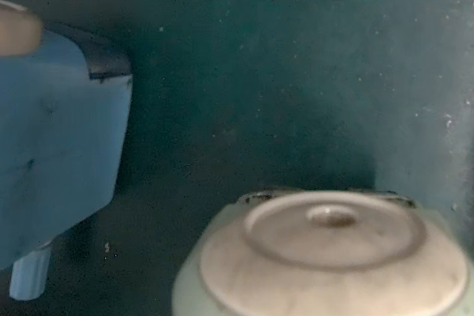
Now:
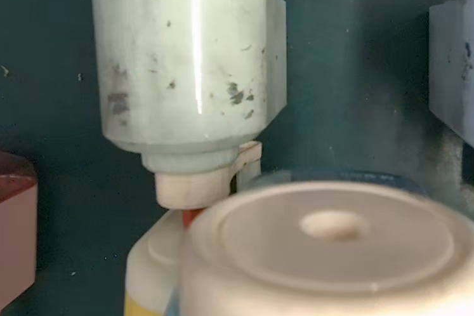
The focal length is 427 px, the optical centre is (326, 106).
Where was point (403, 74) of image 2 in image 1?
out of view
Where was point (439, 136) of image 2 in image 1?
out of view
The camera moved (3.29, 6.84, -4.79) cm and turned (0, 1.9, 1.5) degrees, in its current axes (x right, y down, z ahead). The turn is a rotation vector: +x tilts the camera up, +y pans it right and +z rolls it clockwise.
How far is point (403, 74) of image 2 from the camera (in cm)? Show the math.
Match in image 1: out of view, so can't triangulate
Depth: about 20.9 cm
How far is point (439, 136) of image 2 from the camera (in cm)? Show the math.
Match in image 1: out of view, so can't triangulate
Depth: about 21.2 cm
